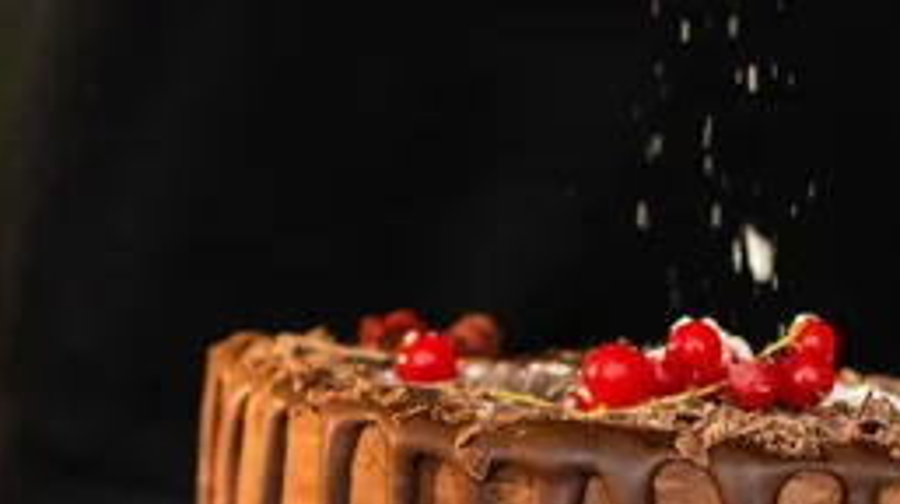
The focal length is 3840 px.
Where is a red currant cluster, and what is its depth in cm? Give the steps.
Position in the image: (712, 369)
Endpoints: (576, 383), (835, 362)
Size in the image = √((835 - 576)² + (383 - 362)²) = 260 px
Physical size ≈ 4.7 cm
Depth = focal length · physical size / size in the image = 3840 · 4.7 / 260 = 69.4 cm
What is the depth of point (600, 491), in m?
0.662
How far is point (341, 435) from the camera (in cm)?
68.4
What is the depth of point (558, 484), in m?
0.661
